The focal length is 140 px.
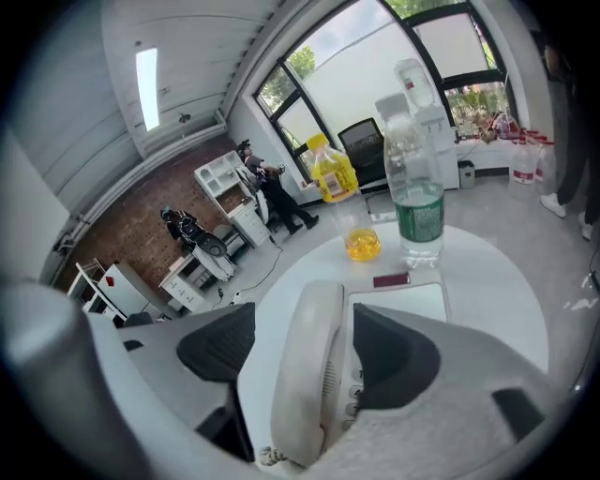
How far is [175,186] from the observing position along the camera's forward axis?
7.342ft

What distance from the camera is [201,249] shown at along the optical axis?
1951mm

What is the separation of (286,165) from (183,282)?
2901mm

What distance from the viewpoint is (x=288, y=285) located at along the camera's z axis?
0.323 metres

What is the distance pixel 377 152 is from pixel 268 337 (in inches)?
73.28

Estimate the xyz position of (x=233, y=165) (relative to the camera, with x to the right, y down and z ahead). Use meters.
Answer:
(-1.517, -1.577, 2.799)

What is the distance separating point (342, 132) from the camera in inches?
58.89

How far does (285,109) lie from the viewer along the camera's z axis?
2.054m

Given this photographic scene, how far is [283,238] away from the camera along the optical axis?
2418 mm

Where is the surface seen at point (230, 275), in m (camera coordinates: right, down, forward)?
(-1.242, 0.688, 2.256)

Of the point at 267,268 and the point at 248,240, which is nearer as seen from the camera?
the point at 267,268

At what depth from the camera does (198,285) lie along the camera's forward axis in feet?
8.064

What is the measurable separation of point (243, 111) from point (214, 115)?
84.1 cm

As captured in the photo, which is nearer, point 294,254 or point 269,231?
point 294,254

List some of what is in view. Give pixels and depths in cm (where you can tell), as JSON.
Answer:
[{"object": "black office chair", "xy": [361, 140], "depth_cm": 142.6}, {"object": "cream plastic desk phone", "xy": [309, 375]}]

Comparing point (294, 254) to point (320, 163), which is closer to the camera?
point (320, 163)

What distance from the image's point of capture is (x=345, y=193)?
0.634ft

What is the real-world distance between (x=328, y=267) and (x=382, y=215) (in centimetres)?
146.5
